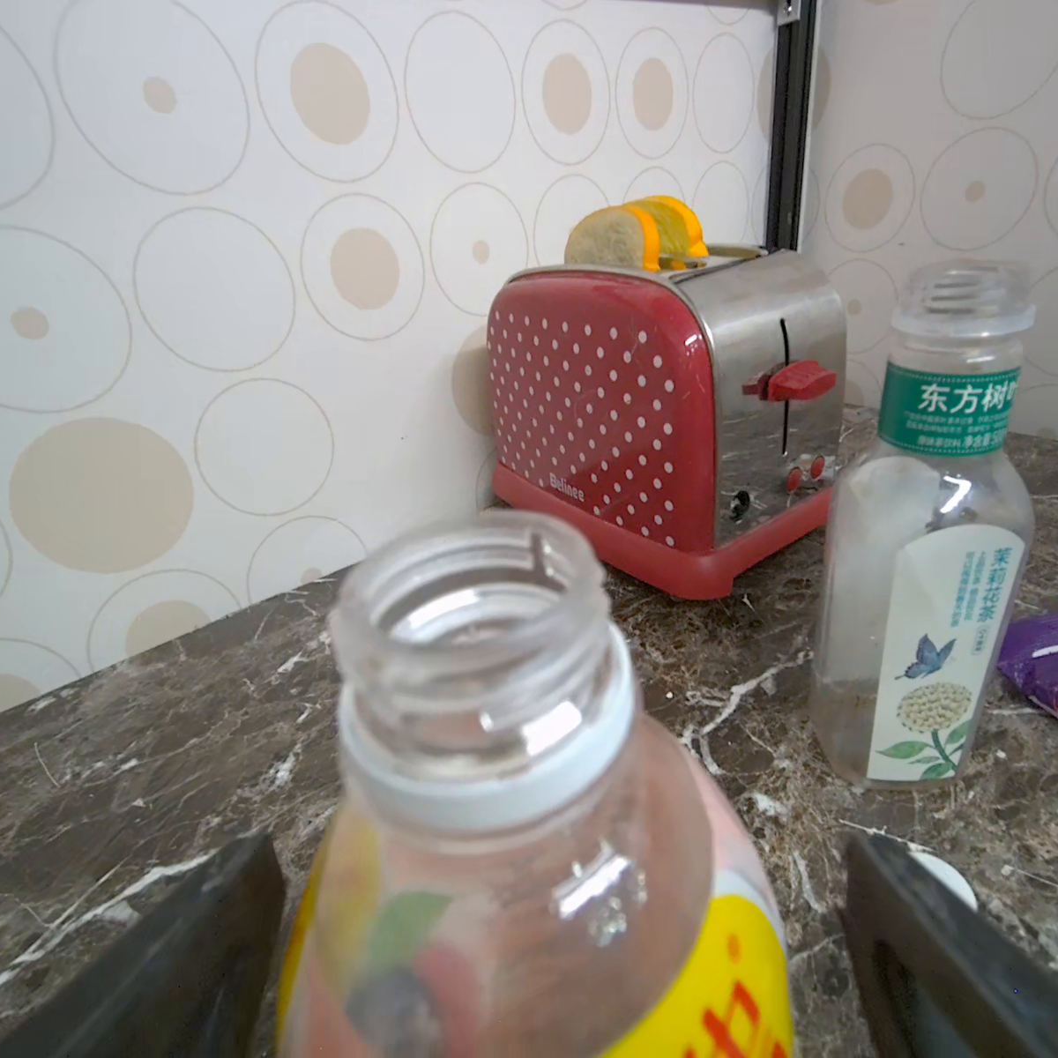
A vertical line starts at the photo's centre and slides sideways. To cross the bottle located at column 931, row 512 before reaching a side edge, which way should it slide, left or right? Right.
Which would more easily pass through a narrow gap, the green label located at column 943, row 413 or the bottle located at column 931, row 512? The green label.
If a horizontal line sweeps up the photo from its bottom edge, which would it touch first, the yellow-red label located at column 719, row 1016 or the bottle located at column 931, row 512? The yellow-red label.
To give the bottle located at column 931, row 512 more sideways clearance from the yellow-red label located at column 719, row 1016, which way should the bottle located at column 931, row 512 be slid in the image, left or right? Right.
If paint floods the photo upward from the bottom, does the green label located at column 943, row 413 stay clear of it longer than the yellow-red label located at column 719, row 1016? Yes.
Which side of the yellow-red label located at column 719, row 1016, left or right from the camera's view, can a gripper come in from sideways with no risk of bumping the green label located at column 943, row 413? Left.
